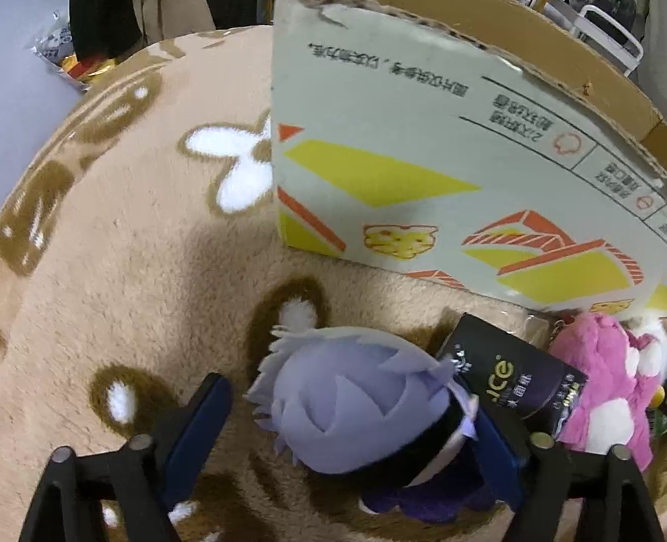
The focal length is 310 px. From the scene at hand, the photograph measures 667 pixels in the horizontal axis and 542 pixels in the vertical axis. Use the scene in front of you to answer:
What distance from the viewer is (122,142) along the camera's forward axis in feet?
0.57

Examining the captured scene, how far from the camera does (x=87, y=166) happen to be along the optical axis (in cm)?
16.5

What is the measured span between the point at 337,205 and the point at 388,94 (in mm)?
50

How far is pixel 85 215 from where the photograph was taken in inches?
5.77

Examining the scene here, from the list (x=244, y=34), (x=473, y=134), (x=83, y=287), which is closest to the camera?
(x=473, y=134)

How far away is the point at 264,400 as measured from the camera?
0.348 feet

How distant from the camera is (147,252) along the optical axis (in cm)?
13.8

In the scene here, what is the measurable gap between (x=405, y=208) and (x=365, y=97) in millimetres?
44

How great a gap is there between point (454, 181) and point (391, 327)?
76 mm

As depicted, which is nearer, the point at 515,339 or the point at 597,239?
the point at 597,239

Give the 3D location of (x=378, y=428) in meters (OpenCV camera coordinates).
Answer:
(0.012, 0.042, 0.075)

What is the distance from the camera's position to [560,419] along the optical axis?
87mm

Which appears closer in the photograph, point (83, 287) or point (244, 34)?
point (83, 287)

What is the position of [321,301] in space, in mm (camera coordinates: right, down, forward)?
(-5, 13, 138)

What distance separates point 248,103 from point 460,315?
18.8cm

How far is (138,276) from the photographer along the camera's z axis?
133mm

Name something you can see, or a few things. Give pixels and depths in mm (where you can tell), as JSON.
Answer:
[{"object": "open cardboard box", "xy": [447, 164], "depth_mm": 79}, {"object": "pink plush", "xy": [604, 382]}, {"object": "dark tissue pack", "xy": [513, 372], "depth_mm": 103}]

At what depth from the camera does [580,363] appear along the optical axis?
9.9 centimetres
